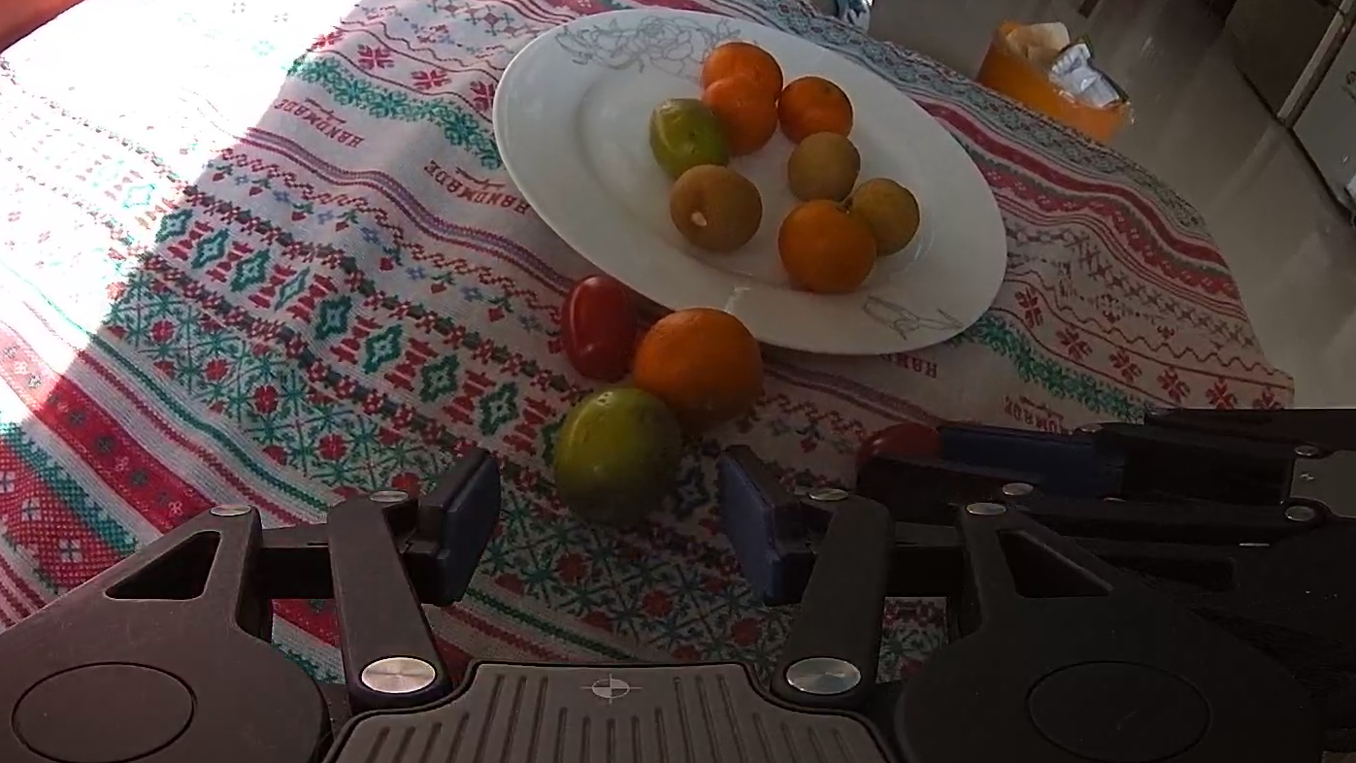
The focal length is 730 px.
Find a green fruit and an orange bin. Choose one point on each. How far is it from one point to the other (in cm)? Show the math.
Green fruit: pixel (619, 441), depth ≈ 15.8 cm
Orange bin: pixel (1002, 73), depth ≈ 70.2 cm
Difference in the image plane ≈ 51.2 cm
Depth difference = 70.2 - 15.8 = 54.4 cm
Straight-line distance = √(difference in the image plane² + depth difference²) = √(51.2² + 54.4²) = 74.7 cm
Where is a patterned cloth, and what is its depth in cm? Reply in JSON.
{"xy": [214, 244], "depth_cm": 19.6}
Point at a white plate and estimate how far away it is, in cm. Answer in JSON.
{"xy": [576, 99], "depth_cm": 27.0}
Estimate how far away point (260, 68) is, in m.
0.256
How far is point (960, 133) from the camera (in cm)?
32.6
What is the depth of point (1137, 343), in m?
0.249
